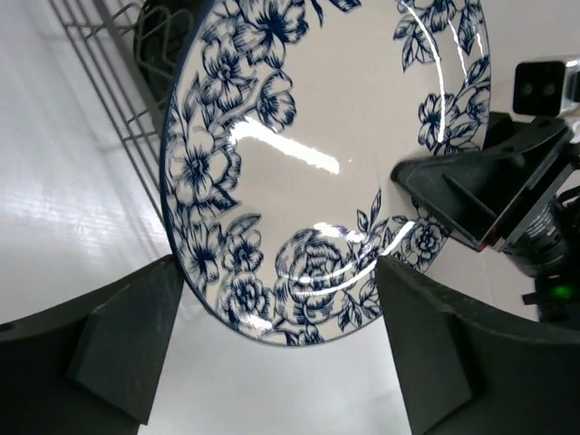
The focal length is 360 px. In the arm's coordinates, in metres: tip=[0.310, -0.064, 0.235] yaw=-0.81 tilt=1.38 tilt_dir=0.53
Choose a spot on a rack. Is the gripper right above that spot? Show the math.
Rack: pixel (113, 35)
Going straight down, the gripper lands at: (230, 273)
Gap right in the image ≈ -0.025 m
Gap up in the image ≈ 0.280 m
Image right, in the arm's axes = (cos(yaw), sin(yaw)) = (cos(-0.81), sin(-0.81)) = (0.689, -0.724)
Image up, in the arm's axes = (-sin(yaw), cos(yaw)) = (0.724, 0.689)
Move = gap right × image right + gap up × image up = -0.025 × (0.689, -0.724) + 0.280 × (0.724, 0.689) = (0.185, 0.211) m
Target = tip + move = (0.310, -0.064) + (0.185, 0.211) = (0.495, 0.147) m
Distance to move = √(0.185² + 0.211²) = 0.281 m
Lined up (within 0.02 m)? 0.281 ≥ 0.02, so no
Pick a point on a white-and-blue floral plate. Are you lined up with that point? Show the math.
White-and-blue floral plate: pixel (303, 97)
Going straight down, the gripper lands at: (230, 273)
Gap right in the image ≈ 0.002 m
Gap up in the image ≈ 0.081 m
Image right, in the arm's axes = (cos(yaw), sin(yaw)) = (cos(-0.81), sin(-0.81)) = (0.689, -0.724)
Image up, in the arm's axes = (-sin(yaw), cos(yaw)) = (0.724, 0.689)
Move = gap right × image right + gap up × image up = 0.002 × (0.689, -0.724) + 0.081 × (0.724, 0.689) = (0.060, 0.054) m
Target = tip + move = (0.310, -0.064) + (0.060, 0.054) = (0.370, -0.010) m
Distance to move = √(0.060² + 0.054²) = 0.081 m
Lined up (within 0.02 m)? 0.081 ≥ 0.02, so no
